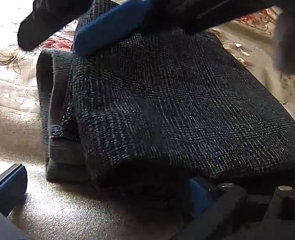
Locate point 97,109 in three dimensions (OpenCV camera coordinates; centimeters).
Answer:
(-2.9, -0.6, 15.5)

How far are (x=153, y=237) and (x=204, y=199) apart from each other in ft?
0.22

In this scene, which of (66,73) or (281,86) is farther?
(281,86)

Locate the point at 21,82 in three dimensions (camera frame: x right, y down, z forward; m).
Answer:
(-0.117, -0.035, 0.229)

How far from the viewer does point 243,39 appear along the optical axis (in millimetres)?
586

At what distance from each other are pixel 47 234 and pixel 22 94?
5.25 inches

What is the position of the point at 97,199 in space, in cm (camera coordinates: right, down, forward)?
(-3.2, 5.2, 16.8)

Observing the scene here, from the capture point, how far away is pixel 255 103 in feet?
0.70

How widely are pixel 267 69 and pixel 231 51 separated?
7.8 centimetres

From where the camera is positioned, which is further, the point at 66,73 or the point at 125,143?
the point at 66,73

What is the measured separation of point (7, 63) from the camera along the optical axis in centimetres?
24.2

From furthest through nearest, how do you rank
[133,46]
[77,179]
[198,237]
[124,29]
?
[133,46], [77,179], [124,29], [198,237]

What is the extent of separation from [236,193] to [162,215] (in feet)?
0.29

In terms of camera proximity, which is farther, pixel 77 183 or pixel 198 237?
pixel 77 183

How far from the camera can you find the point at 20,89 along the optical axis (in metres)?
0.22

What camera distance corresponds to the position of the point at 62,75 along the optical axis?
18.8cm

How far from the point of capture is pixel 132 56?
20.8 centimetres

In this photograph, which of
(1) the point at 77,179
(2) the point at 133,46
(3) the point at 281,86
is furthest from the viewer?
(3) the point at 281,86

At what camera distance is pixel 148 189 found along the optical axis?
0.16 metres

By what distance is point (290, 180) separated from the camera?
175 millimetres

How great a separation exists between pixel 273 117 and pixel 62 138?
0.16 metres

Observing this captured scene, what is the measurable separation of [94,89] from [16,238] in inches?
4.62

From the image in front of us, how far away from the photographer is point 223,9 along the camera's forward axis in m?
0.11
